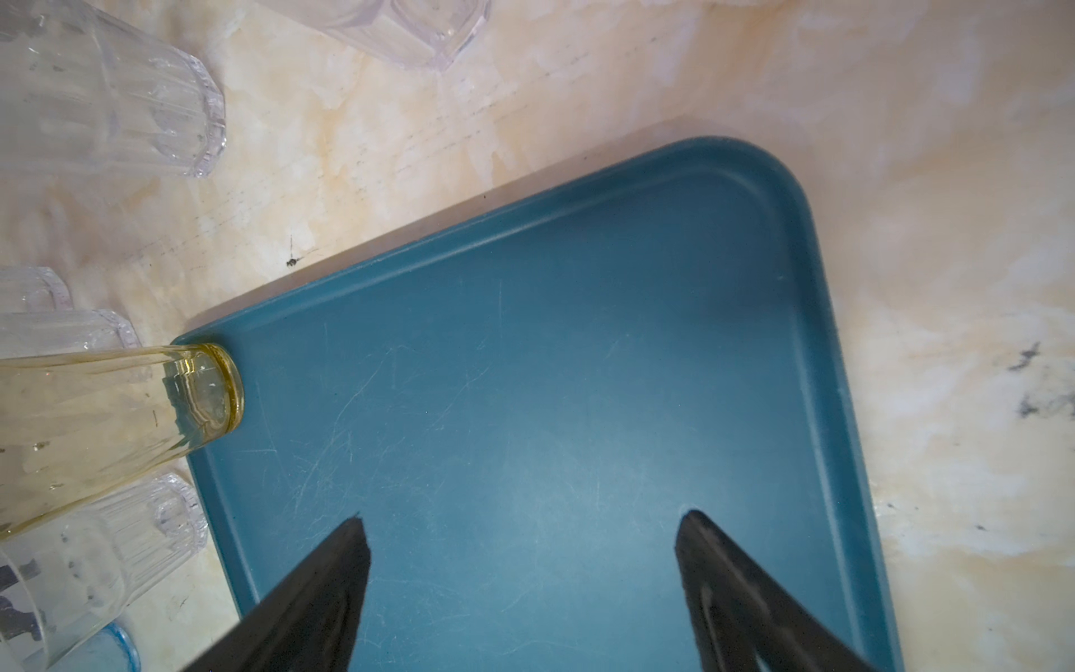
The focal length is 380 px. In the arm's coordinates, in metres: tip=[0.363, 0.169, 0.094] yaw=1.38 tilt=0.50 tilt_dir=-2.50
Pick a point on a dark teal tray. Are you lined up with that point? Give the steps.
Dark teal tray: pixel (573, 372)
Where the gripper would land: (593, 423)
Offset right in the image ≈ -0.010 m
Offset up in the image ≈ 0.020 m
Image right, in the arm's axes = (cos(yaw), sin(yaw)) = (cos(1.38), sin(1.38)) = (0.190, 0.982)
Image up, in the arm's axes = (-sin(yaw), cos(yaw)) = (-0.982, 0.190)
Move = offset right * image right + offset up * image up = -0.010 * (0.190, 0.982) + 0.020 * (-0.982, 0.190) = (-0.022, -0.006) m
Target = tip + move = (0.363, 0.169) + (-0.022, -0.006) = (0.341, 0.163) m
Length of the move = sqrt((-0.022)^2 + (-0.006)^2) = 0.023 m
Lined up (within 0.02 m)? 0.023 >= 0.02, so no
